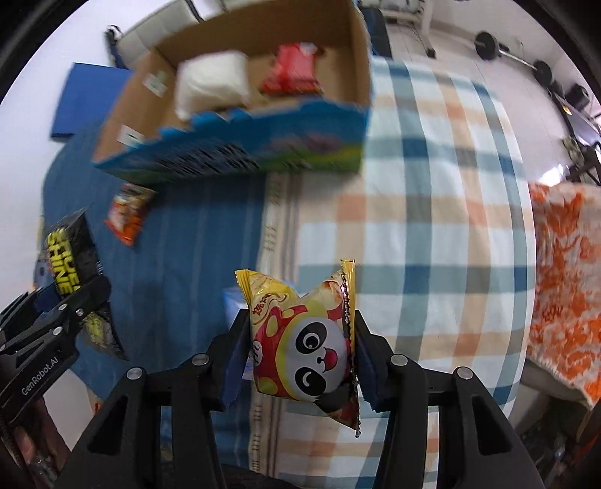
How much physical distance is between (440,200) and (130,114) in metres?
0.49

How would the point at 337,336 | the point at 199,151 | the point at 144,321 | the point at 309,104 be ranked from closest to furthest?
the point at 337,336 < the point at 309,104 < the point at 199,151 < the point at 144,321

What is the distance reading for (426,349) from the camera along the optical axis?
0.24 m

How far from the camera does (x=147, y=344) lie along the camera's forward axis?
31.7cm

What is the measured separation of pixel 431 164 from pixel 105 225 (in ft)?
1.95

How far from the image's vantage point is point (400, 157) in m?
0.26

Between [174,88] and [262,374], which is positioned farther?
[174,88]

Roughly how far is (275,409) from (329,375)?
248mm

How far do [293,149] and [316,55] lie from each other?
24.4 centimetres

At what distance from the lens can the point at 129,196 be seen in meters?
0.33

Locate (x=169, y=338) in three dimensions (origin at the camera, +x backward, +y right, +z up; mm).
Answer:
(-309, -198, -130)

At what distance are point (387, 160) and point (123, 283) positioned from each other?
46.9 cm

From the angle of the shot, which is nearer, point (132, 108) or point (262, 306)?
point (262, 306)

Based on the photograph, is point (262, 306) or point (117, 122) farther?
point (117, 122)

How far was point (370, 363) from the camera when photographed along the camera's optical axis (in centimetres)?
7.6

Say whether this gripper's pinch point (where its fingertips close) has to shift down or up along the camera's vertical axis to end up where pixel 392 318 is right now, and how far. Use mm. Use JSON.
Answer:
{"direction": "down", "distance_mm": 39}

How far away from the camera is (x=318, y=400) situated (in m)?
0.09

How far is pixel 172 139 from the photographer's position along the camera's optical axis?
0.20 metres

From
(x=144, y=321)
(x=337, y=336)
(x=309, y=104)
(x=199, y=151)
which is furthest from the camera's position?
(x=144, y=321)

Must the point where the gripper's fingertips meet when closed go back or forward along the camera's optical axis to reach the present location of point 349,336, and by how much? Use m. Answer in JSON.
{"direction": "back", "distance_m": 0.036}

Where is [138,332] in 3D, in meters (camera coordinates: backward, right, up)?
(-0.323, -0.277, -0.135)

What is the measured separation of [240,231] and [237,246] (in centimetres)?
1.9

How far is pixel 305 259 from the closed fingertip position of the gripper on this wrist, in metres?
0.15

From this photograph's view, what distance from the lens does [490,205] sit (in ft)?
0.74

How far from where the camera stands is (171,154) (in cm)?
23.0

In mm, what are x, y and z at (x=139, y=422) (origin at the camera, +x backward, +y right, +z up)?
(-42, -45, -48)

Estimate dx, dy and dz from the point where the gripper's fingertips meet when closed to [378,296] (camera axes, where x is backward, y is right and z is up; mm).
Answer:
(-129, 93, -12)
